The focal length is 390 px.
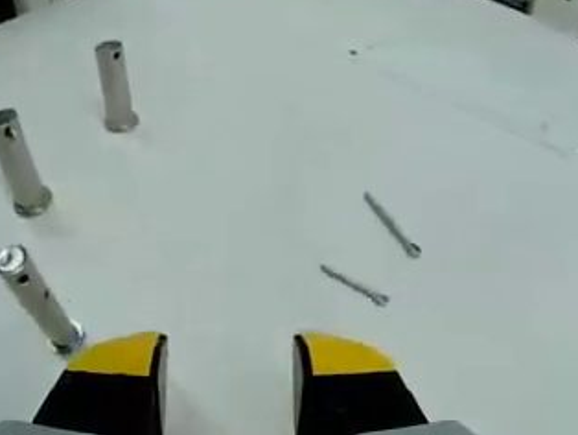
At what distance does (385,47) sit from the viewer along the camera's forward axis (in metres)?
0.406

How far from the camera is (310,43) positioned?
39.2 cm

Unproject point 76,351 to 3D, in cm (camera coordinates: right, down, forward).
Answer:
(-9.0, 6.3, 14.8)

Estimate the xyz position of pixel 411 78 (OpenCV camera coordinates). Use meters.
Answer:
(0.126, -0.132, 0.358)

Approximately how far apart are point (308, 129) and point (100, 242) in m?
0.163

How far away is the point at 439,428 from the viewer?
0.064 meters

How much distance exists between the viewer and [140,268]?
0.183m

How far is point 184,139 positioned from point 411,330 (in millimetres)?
187

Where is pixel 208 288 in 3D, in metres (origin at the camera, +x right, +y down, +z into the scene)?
(-0.037, 0.034, 0.182)

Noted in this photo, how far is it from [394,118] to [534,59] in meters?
0.369

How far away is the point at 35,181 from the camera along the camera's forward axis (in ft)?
0.612

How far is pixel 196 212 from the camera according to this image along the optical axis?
8.40 inches

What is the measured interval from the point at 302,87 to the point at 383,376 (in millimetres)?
277

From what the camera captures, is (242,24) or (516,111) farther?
(242,24)

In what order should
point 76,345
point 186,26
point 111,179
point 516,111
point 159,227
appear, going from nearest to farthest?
point 76,345 < point 159,227 < point 111,179 < point 516,111 < point 186,26

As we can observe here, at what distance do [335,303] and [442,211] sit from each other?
0.100 m

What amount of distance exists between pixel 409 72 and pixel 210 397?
34.6 cm

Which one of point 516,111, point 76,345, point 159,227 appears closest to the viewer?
point 76,345

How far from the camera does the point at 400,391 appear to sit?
81mm

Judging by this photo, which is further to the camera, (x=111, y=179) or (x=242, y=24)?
(x=242, y=24)

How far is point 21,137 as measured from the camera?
0.165m

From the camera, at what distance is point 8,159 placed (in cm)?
16.4

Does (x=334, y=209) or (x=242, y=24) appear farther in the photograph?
(x=242, y=24)
